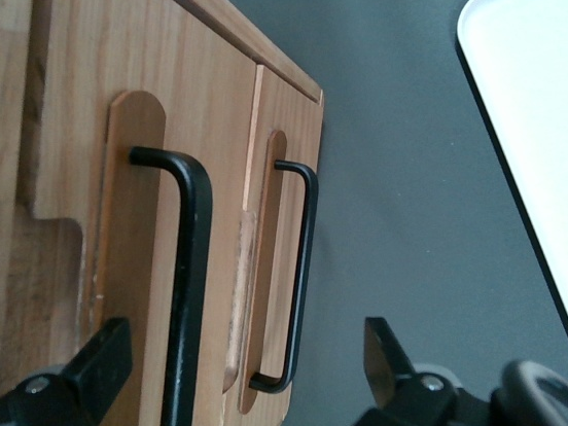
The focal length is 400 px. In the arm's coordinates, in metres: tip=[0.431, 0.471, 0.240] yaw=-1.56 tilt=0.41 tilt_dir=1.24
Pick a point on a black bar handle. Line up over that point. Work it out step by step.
Black bar handle: at (269, 384)
Going straight down, the gripper lands at: (359, 240)
Offset right in the image ≈ -0.045 m
Offset up in the image ≈ -0.091 m
Image right, in the arm's axes = (cos(yaw), sin(yaw)) = (cos(-1.56), sin(-1.56)) = (0.011, -1.000)
Image up, in the arm's axes = (-sin(yaw), cos(yaw)) = (1.000, 0.011)
Move = offset right * image right + offset up * image up = -0.045 * (0.011, -1.000) + (-0.091) * (1.000, 0.011) = (-0.091, 0.044) m
Target = tip + move = (0.431, 0.471) + (-0.091, 0.044) = (0.340, 0.515) m
Length of the move = sqrt((-0.091)^2 + 0.044^2) = 0.101 m
Lined up before moving (within 0.02 m)? 0.101 >= 0.02, so no
